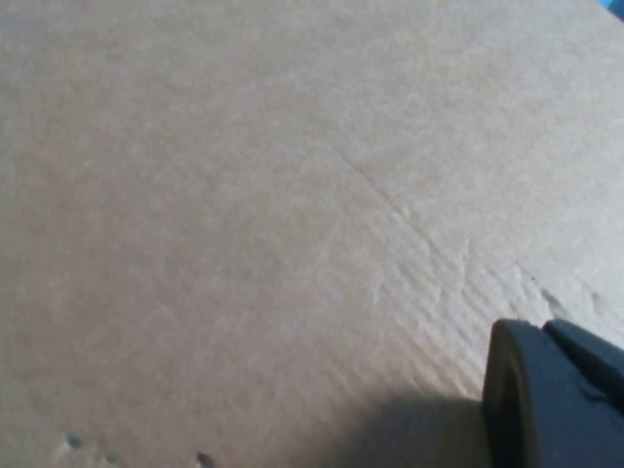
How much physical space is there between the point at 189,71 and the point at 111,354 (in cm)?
7.5

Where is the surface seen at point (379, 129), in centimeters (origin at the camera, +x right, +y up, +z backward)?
(1.6, 2.8, -14.8)

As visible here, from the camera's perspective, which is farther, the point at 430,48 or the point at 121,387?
the point at 430,48

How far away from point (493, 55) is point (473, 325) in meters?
0.10

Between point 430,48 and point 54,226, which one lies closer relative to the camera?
point 54,226

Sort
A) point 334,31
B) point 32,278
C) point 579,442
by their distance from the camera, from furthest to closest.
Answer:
1. point 334,31
2. point 32,278
3. point 579,442

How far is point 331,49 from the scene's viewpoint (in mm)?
163

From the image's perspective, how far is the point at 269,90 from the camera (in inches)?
5.78

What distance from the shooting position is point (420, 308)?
120mm

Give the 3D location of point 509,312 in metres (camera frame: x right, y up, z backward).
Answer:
(0.041, -0.015, -0.124)

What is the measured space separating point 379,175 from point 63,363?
0.257ft

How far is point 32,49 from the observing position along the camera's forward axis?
13.6 cm

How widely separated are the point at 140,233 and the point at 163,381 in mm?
30

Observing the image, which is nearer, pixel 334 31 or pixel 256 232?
pixel 256 232

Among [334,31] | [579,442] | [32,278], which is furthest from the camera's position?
[334,31]

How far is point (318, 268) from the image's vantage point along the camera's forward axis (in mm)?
119

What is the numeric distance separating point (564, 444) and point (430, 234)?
6.3cm

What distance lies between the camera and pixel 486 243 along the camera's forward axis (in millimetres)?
134

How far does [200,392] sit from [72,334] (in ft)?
0.08

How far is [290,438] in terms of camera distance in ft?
0.32

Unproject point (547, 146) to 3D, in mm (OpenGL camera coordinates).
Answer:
(63, 25, -161)

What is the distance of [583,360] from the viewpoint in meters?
0.10

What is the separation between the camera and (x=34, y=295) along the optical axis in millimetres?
102
